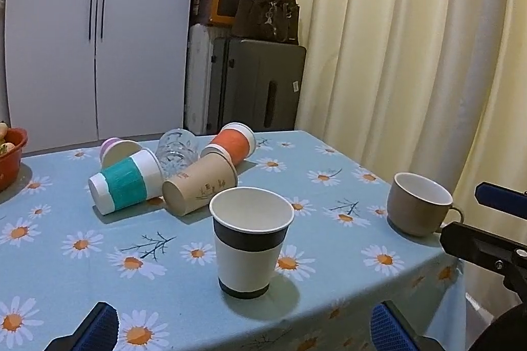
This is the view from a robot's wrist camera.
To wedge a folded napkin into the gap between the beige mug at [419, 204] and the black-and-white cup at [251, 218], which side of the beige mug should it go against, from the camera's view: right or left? left
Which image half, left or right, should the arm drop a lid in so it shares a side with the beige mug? right
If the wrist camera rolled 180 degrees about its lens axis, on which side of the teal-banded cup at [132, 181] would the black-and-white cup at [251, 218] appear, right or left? left
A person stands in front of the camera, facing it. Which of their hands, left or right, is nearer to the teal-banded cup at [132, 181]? right
